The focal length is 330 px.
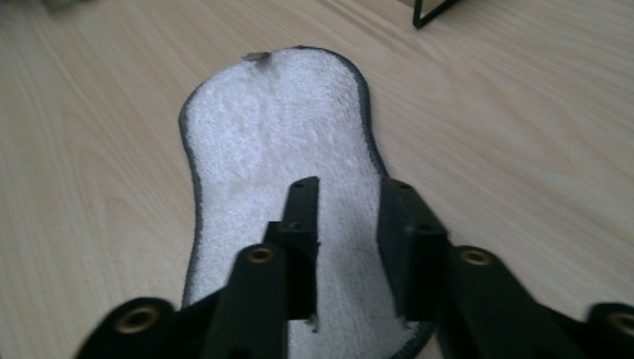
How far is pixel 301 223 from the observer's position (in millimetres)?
78

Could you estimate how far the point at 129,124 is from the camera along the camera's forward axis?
19.4 cm

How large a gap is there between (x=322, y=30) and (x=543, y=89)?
0.415 feet

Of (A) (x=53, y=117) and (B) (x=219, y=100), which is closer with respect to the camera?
(B) (x=219, y=100)

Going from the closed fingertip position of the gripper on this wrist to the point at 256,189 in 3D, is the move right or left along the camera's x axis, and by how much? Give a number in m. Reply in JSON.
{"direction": "left", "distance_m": 0.036}

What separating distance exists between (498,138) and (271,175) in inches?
4.25

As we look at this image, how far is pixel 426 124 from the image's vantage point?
0.161m

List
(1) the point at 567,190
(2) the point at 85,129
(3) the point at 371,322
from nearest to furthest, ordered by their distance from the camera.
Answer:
1. (3) the point at 371,322
2. (1) the point at 567,190
3. (2) the point at 85,129

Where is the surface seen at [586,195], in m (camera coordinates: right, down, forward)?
(0.113, 0.006, 0.134)

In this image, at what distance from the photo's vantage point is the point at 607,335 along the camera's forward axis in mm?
54

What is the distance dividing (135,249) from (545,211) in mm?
185

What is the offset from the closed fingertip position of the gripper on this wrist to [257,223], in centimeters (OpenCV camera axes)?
(-3.3, 1.0, 2.2)

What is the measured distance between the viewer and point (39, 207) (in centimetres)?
17.7

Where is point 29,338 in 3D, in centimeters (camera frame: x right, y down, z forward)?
(-12.8, 7.1, 14.5)

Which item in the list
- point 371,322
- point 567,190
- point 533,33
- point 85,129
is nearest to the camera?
point 371,322

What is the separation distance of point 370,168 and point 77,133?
0.180m

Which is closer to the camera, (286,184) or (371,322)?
(371,322)

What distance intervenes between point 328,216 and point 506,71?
0.124 metres

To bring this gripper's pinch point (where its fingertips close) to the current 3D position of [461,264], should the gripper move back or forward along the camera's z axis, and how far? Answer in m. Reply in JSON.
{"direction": "back", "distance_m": 0.045}

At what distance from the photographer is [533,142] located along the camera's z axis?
14.8 cm

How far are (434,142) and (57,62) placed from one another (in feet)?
0.870

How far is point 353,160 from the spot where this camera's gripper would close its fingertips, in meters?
0.041

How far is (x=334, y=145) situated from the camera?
156mm

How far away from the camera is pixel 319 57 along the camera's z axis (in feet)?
0.600

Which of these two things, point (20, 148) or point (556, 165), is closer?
point (556, 165)

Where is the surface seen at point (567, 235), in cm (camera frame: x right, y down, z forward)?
(10.0, 2.2, 12.8)

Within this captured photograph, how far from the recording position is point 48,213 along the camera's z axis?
17.4 centimetres
